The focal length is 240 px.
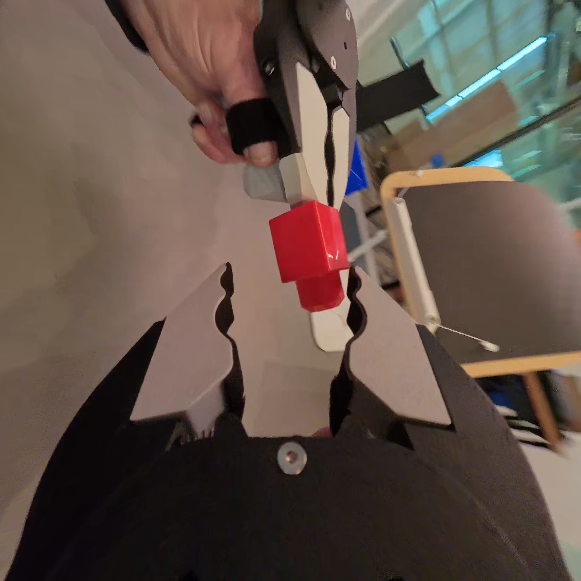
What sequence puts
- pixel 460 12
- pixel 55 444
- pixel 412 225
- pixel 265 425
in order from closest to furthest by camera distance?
pixel 55 444, pixel 265 425, pixel 412 225, pixel 460 12

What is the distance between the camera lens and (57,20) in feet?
0.838

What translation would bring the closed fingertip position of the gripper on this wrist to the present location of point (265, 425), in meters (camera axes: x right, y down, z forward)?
(-0.030, 0.178, 0.143)

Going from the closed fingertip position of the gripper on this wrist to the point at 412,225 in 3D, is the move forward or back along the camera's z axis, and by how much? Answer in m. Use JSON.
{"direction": "forward", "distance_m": 0.226}

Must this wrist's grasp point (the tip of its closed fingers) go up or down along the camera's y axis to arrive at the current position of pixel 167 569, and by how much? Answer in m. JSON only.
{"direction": "down", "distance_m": 0.057}

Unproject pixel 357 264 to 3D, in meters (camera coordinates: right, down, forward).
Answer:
(0.175, -0.068, 0.636)

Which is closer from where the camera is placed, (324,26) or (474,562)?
(474,562)

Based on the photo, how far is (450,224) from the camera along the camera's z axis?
15.06 inches

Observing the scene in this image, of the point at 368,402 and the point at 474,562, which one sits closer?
the point at 474,562

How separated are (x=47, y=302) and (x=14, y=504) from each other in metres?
0.128

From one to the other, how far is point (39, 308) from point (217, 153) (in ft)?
0.579

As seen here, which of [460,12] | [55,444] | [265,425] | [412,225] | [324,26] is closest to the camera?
[324,26]

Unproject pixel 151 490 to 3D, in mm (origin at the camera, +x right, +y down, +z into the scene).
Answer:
(-25, 37, 45)

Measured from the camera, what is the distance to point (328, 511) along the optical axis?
4.3cm

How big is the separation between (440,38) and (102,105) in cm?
613.7

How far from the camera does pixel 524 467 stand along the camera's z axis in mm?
52

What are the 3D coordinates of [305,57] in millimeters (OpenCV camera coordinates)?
(7, -118, 124)

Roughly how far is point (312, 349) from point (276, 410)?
11.7 cm

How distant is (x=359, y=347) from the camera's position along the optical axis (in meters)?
0.080

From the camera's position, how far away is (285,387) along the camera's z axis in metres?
0.335

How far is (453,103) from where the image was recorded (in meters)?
4.721

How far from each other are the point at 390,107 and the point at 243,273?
3.995ft

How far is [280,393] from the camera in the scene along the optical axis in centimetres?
32.6

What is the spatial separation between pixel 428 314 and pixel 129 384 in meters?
0.341

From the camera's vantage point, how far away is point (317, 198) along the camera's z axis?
0.138 metres

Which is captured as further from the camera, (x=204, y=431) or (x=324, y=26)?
(x=324, y=26)

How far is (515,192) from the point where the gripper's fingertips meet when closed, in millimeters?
489
